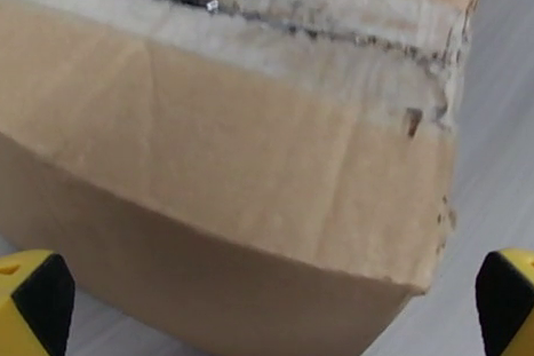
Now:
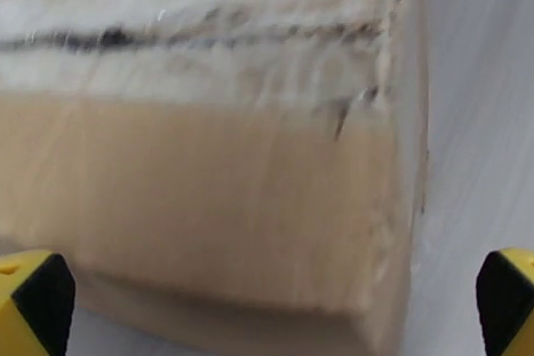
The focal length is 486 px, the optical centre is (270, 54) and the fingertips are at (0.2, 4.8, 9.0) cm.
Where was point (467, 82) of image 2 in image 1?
[478, 153]
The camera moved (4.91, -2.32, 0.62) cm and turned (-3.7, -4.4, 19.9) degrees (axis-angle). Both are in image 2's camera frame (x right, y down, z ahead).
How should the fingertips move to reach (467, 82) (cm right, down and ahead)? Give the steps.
Match in image 1: (478, 153)
Lens distortion: too large to triangulate
Estimated depth ≈ 28.4 cm
Right of the camera ≈ 12.3 cm
Down from the camera ≈ 1.8 cm
Offset = (right, down, depth) − fingertips = (12.3, 1.8, 28.4) − (0.2, 4.8, 9.0) = (12.1, -3.0, 19.4) cm
Is that point where the fingertips would close? no
